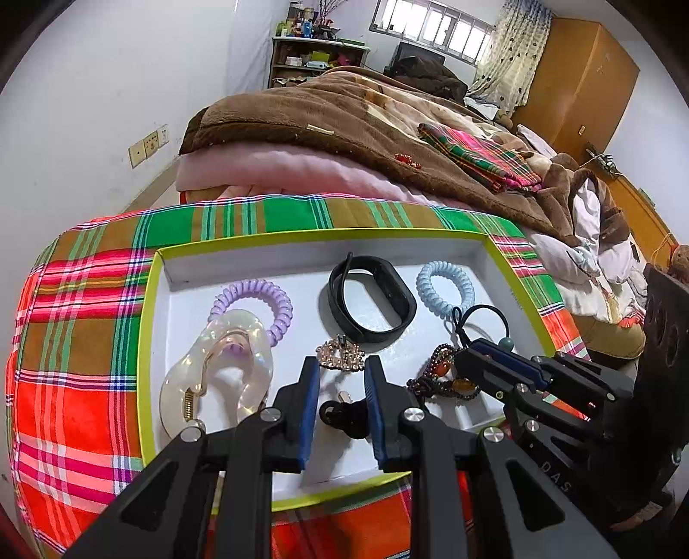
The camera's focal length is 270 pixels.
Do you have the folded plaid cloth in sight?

yes

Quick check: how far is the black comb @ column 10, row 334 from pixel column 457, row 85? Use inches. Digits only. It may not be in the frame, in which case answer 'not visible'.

not visible

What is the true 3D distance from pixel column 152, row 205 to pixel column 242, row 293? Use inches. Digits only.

43.9

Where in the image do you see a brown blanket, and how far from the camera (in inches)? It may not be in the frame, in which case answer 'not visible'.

column 345, row 116, 15.5 inches

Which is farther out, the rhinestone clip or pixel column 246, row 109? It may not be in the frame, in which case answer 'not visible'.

pixel column 246, row 109

